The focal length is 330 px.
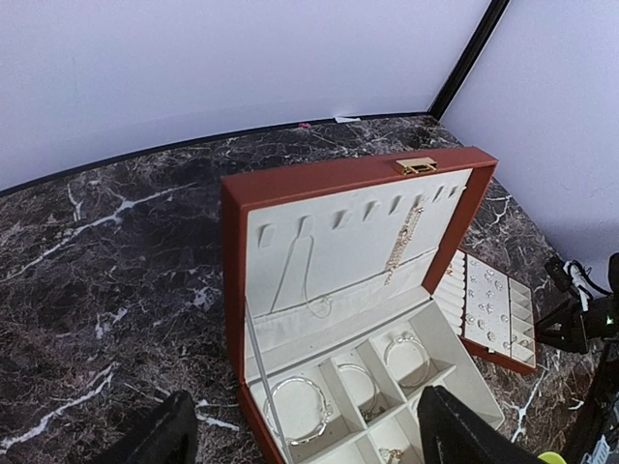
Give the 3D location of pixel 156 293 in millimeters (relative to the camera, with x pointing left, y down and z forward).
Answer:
(155, 64, 329)

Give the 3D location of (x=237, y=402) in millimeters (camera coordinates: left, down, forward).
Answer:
(61, 161, 286)

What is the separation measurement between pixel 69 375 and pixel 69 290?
0.095 metres

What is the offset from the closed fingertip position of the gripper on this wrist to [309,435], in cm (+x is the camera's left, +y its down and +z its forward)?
(-0.5, 13.9, 18.5)

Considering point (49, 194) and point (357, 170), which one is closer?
point (357, 170)

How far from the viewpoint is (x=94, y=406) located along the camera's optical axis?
0.786 ft

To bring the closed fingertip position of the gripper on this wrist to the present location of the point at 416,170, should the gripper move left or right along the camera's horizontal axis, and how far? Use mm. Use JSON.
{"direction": "right", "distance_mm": 67}

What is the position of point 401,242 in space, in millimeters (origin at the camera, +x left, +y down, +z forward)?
(-86, 7, 274)

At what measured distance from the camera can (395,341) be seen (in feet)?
1.176

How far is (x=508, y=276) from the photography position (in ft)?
1.531

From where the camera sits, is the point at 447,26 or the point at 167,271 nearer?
the point at 167,271

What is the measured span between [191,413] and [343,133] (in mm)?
584

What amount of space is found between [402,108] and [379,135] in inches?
8.11

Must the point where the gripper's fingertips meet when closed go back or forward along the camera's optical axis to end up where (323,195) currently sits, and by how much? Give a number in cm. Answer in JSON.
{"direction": "forward", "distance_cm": 7.9}

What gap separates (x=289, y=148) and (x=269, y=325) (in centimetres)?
35.8

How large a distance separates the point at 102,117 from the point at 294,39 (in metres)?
0.309

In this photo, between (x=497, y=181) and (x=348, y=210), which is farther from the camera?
(x=497, y=181)

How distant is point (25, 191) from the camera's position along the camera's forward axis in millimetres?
345

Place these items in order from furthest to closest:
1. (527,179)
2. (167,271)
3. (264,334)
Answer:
(527,179)
(167,271)
(264,334)

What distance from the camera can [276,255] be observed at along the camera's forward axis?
0.201 m

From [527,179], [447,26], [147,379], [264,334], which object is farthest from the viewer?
[527,179]

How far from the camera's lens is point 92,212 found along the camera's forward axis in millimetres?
362

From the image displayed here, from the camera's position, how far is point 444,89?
30.90 inches

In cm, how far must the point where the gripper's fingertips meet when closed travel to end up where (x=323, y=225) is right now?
12.8

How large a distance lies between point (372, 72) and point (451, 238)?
445 millimetres

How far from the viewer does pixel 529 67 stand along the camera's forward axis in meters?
0.590

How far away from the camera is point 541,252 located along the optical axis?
0.576m
